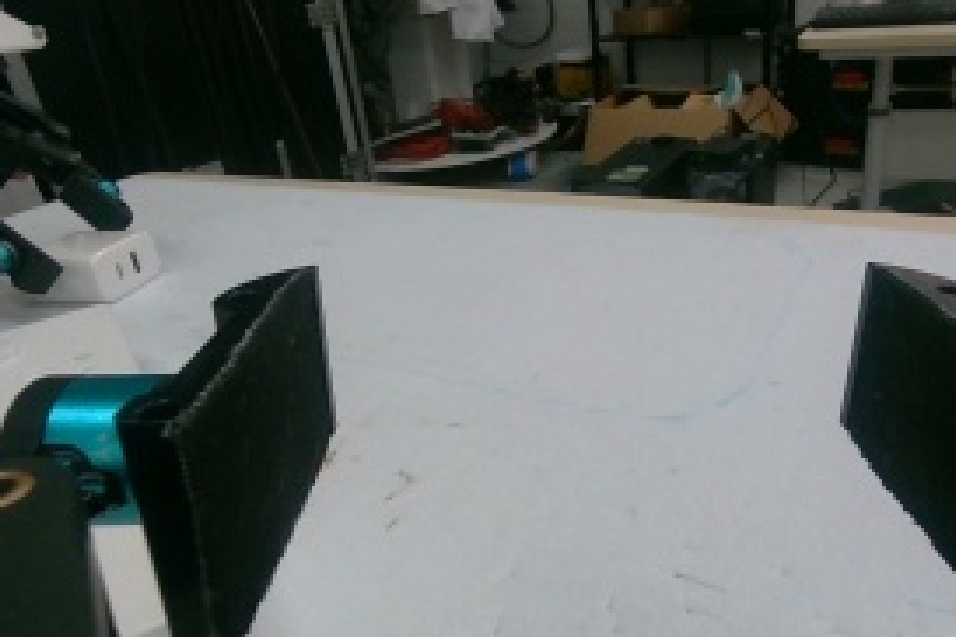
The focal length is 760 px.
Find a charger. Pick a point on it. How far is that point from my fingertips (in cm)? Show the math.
Where the fingertips would meet: at (588, 400), depth ≈ 11.2 cm
Charger: at (110, 260), depth ≈ 40.4 cm
Ahead = object depth - fingertip depth = 40.4 - 11.2 = 29.2 cm
Right of the fingertips ≈ -23.2 cm
Down from the fingertips ≈ -5.7 cm
Total distance = √(ahead² + right² + down²) = √(29.2² + (-23.2)² + (-5.7)²) = 37.7 cm
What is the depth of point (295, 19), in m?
2.315
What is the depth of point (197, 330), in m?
0.362
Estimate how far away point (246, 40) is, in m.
1.932
